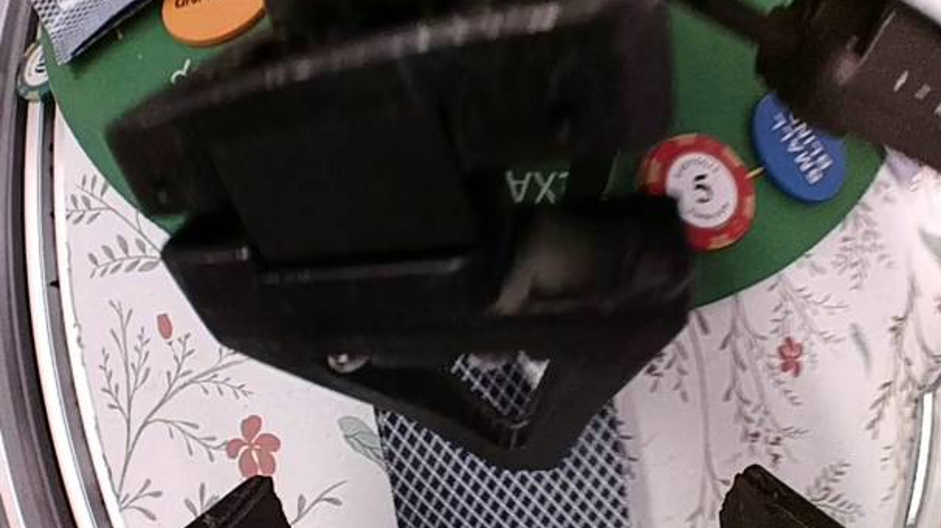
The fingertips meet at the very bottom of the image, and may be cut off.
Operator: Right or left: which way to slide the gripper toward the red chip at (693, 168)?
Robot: Confirmed: right.
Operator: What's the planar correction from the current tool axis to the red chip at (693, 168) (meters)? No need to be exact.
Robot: Shift 0.06 meters right and 0.04 meters up.
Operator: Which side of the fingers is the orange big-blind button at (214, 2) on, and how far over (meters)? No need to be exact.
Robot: Best guess: 0.11 meters left.
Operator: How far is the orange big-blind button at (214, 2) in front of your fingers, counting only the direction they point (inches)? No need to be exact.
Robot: Looks like 5 inches.
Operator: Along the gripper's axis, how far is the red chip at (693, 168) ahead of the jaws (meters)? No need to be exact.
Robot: Roughly 0.10 meters.
